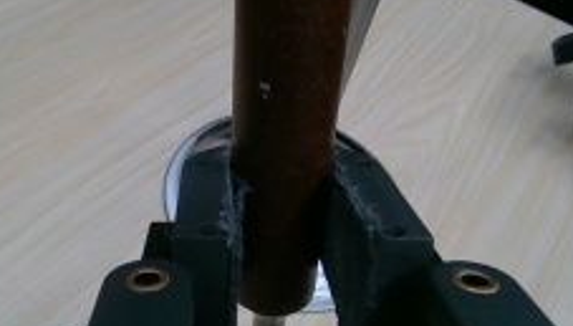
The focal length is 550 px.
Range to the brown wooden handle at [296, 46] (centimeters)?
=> 8.1 cm
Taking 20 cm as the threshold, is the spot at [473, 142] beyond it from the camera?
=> yes
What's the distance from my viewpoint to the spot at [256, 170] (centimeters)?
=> 9.2 cm
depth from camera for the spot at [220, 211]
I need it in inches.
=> 3.2 in
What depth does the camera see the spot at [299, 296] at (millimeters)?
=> 107 mm
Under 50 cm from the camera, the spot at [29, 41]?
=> yes
